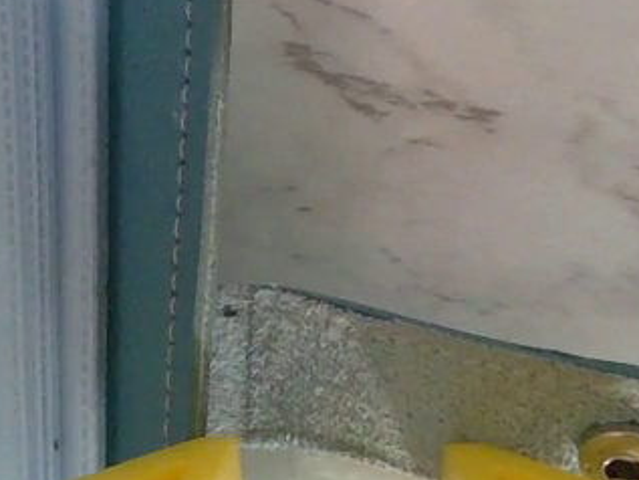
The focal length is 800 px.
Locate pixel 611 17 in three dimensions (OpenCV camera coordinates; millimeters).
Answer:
(36, -28, 96)

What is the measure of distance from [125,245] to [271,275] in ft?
0.078

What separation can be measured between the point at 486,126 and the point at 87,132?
50 mm

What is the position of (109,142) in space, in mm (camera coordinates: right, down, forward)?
(-25, -12, 94)

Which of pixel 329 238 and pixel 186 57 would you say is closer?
pixel 186 57

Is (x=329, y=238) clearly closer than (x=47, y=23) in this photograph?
No

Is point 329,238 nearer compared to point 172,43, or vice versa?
point 172,43

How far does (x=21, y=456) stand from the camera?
10.2cm

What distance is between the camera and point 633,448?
0.089 meters

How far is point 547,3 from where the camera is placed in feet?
0.318

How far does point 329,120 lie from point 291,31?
1.3 centimetres

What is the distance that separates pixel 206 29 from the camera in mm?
89

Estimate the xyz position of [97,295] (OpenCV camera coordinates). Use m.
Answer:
(-0.027, 0.007, 0.097)

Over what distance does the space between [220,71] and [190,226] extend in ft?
0.060

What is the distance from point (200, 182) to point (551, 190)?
1.76 inches

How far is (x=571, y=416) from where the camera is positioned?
0.091 meters

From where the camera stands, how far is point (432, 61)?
10.2 cm

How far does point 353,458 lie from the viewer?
0.344 ft

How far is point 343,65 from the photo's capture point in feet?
0.343

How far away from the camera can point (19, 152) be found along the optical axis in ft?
0.301

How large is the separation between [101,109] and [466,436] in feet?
0.190
